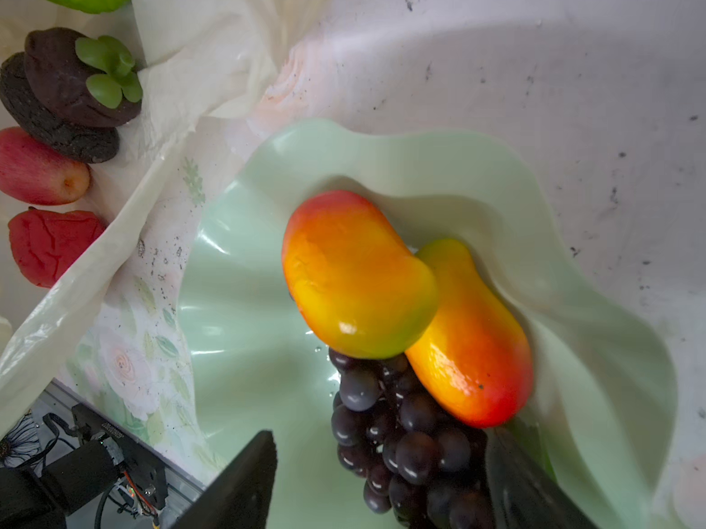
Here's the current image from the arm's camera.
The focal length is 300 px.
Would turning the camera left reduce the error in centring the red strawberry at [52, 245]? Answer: yes
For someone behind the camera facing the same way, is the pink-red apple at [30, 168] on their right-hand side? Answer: no
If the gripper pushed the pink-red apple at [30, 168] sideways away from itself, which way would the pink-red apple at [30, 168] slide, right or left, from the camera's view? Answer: left
